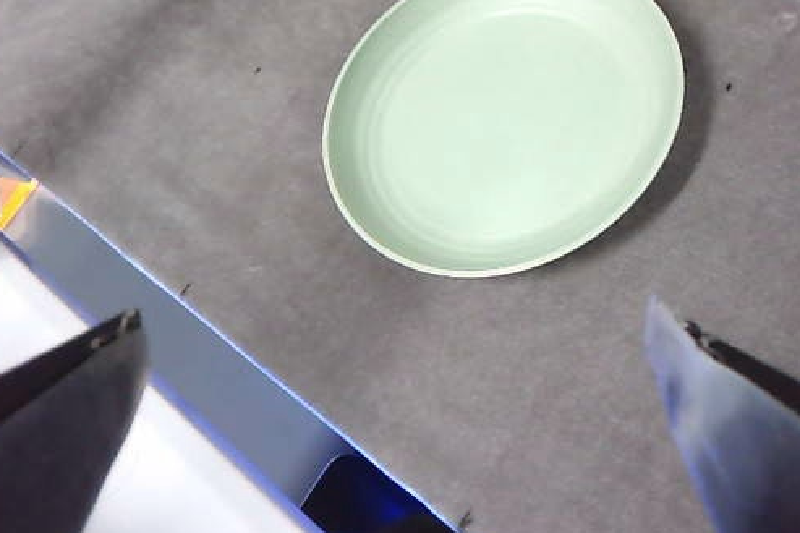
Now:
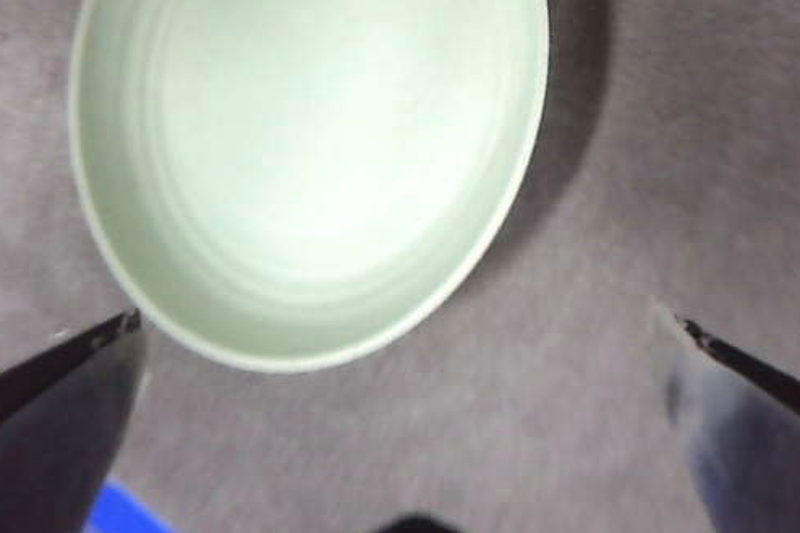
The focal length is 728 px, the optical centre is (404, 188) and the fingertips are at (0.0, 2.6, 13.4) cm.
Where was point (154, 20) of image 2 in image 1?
[393, 70]
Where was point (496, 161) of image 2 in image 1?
[631, 174]
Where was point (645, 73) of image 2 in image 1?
[730, 139]
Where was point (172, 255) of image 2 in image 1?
[376, 212]
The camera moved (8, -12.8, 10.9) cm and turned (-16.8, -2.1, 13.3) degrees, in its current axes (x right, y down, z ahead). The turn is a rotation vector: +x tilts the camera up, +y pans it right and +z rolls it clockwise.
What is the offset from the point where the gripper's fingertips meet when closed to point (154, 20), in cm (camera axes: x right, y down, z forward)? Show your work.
Match in image 1: (393, 70)
Lens distortion: small
Without the rotation = (393, 70) rotated by (16.8, 2.1, -13.3) degrees = (364, -162)
Parallax in x = 364 - 154 = 210 px
Pixels from centre = 364 - 404 = -40 px
Depth = (focal length * move right - pixels from centre * move ahead) / parallax = (728 * 8 - (-40) * 10.9) / 210 = (5824 - (-436)) / 210 = 6260 / 210 = 29.8 cm
Right of the camera = (x - centre x) * depth / focal length = (154 - 404) * 29.8 / 728 = -10.2 cm
Down from the camera = (y - centre y) * depth / focal length = (20 - 188) * 29.8 / 728 = -6.9 cm
From the fingertips = (right, down, depth) - fingertips = (-10.2, -6.9, 29.8) - (0.0, 2.6, 13.4) = (-10.2, -9.5, 16.4) cm
If I closed now, would that point be between the fingertips? no
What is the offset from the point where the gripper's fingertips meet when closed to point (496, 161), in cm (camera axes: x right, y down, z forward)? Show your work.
Match in image 1: (631, 174)
Lens distortion: small
Without the rotation = (631, 174) rotated by (16.8, 2.1, -13.3) degrees = (640, -108)
Parallax in y = -108 - 161 = -269 px
Pixels from centre = -108 - 188 = -296 px
Depth = (focal length * move down - pixels from centre * move ahead) / parallax = (728 * (-12.8) - (-296) * 10.9) / (-269) = (-9318.4 - (-3226.4)) / (-269) = -6092 / (-269) = 22.6 cm
Right of the camera = (x - centre x) * depth / focal length = (496 - 404) * 22.6 / 728 = 2.9 cm
Down from the camera = (y - centre y) * depth / focal length = (161 - 188) * 22.6 / 728 = -0.8 cm
From the fingertips = (right, down, depth) - fingertips = (2.9, -0.8, 22.6) - (0.0, 2.6, 13.4) = (2.9, -3.4, 9.2) cm
If I closed now, would that point be between the fingertips? no
